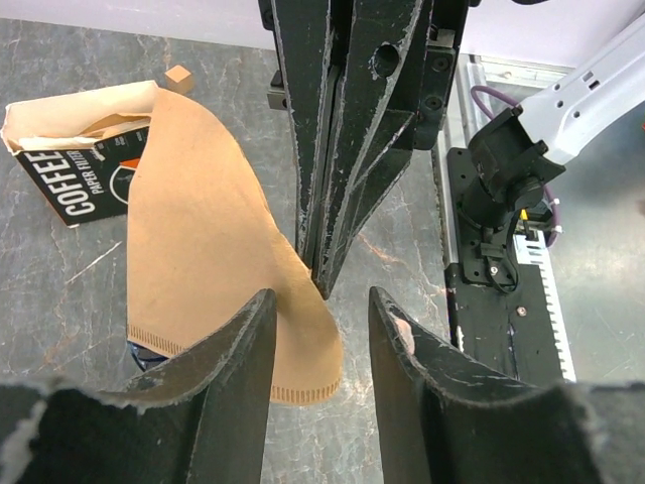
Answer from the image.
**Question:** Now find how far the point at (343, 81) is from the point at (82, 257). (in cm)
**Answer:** About 42.9 cm, straight-line.

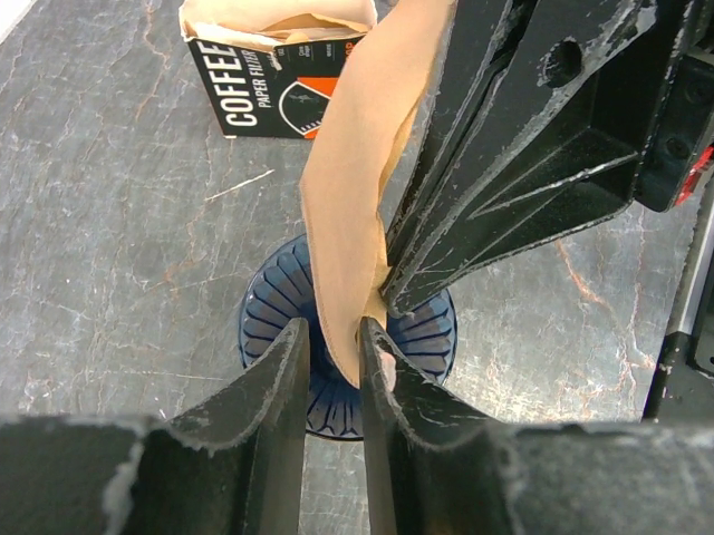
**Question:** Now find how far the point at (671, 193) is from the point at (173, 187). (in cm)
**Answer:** About 40.3 cm, straight-line.

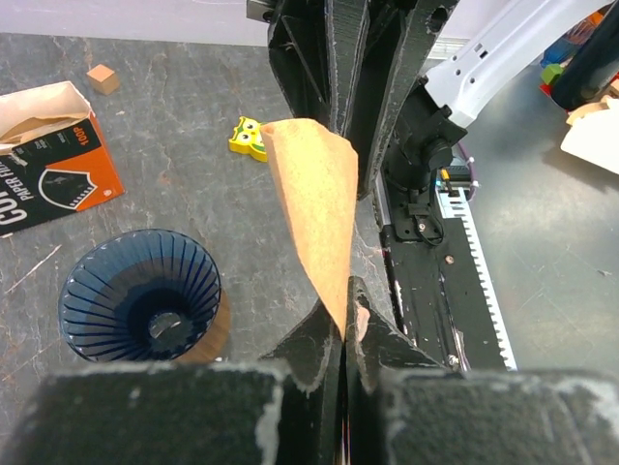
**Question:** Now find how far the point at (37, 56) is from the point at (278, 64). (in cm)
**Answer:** About 58.3 cm, straight-line.

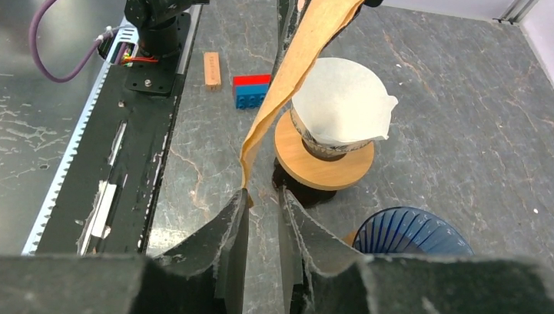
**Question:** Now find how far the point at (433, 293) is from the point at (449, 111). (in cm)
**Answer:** About 63.4 cm, straight-line.

